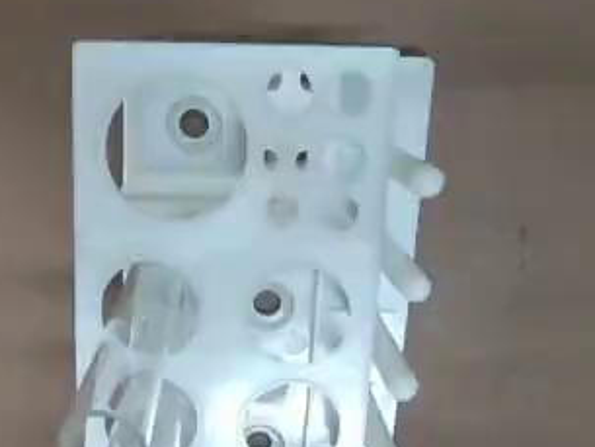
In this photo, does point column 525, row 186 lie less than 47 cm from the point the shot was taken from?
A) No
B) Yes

B

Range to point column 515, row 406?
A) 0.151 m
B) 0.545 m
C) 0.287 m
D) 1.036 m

C

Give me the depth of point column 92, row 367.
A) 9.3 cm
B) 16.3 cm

B

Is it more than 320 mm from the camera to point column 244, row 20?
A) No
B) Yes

A

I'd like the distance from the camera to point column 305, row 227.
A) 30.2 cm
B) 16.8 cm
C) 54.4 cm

B

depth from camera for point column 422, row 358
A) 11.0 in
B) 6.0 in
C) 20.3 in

A

